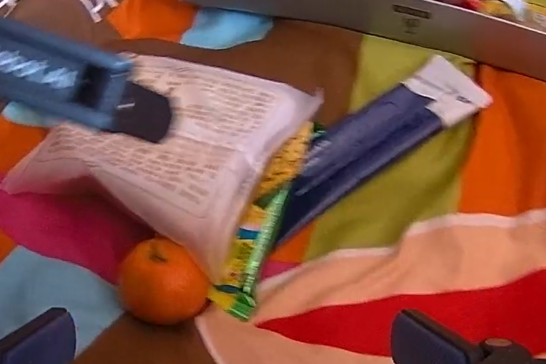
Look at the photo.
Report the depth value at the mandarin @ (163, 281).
From the viewpoint of this photo, the mandarin @ (163, 281) is 18.2 cm away.
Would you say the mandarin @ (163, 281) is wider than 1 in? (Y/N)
Y
